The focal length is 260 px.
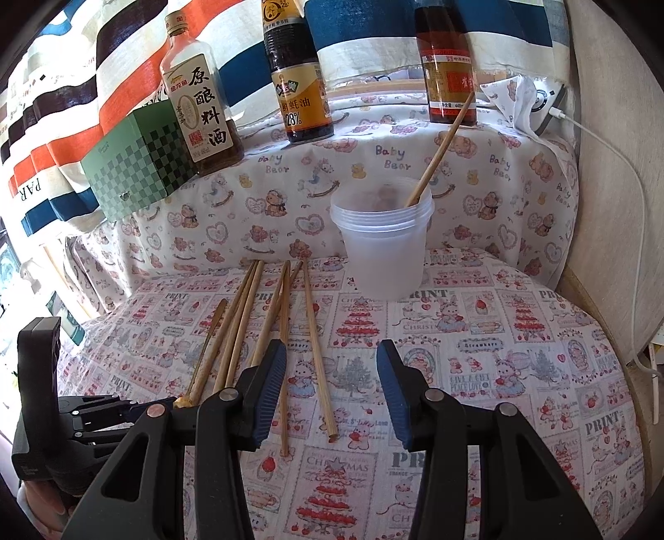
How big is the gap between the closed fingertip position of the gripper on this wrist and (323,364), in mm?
96

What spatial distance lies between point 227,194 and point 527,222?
15.46 inches

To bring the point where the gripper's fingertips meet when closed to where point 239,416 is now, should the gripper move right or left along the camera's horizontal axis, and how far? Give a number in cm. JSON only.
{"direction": "left", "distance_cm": 3.1}

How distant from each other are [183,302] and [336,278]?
22.9cm

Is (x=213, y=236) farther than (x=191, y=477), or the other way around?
(x=213, y=236)

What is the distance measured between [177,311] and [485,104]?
55.5 centimetres

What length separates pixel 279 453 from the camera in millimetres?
157

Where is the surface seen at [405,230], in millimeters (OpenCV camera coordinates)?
(59, -40, 199)

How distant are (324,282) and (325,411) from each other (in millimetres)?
161

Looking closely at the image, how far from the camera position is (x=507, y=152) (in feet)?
0.677

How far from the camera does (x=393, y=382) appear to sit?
0.090m

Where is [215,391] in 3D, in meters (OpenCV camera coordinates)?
(-0.109, 0.104, 0.204)

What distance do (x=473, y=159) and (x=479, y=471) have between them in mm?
292

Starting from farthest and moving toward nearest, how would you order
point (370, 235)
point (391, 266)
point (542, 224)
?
1. point (542, 224)
2. point (391, 266)
3. point (370, 235)

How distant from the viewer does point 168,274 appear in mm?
388

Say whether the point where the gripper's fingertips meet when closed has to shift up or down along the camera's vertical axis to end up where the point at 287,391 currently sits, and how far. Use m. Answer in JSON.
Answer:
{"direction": "down", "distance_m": 0.058}

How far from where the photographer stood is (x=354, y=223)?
8.10 inches

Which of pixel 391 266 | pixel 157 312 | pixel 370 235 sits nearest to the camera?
pixel 370 235

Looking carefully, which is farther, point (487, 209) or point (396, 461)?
point (487, 209)

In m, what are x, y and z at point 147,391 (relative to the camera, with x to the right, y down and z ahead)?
(-0.210, 0.126, 0.213)

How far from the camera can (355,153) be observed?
0.806ft

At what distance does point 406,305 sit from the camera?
0.823ft

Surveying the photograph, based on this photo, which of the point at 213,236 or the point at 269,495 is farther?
the point at 213,236

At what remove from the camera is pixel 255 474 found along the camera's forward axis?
5.68 inches

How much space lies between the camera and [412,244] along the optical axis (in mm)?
217

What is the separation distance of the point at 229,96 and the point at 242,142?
0.281 feet

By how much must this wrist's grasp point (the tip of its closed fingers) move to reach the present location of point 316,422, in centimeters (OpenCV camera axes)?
(-1.3, 7.3, 4.5)
